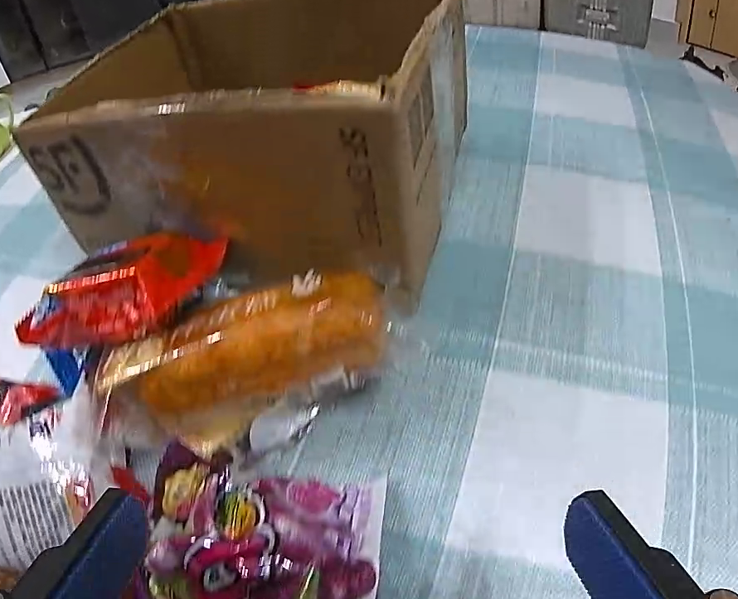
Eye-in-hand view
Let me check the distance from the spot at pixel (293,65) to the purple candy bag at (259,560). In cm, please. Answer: 31.8 cm
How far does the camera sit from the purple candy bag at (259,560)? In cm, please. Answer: 13.5 cm
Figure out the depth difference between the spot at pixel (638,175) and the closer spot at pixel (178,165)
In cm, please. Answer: 10.0 cm
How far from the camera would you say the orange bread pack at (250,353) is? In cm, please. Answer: 18.0 cm
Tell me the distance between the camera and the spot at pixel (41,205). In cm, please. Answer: 38.0 cm
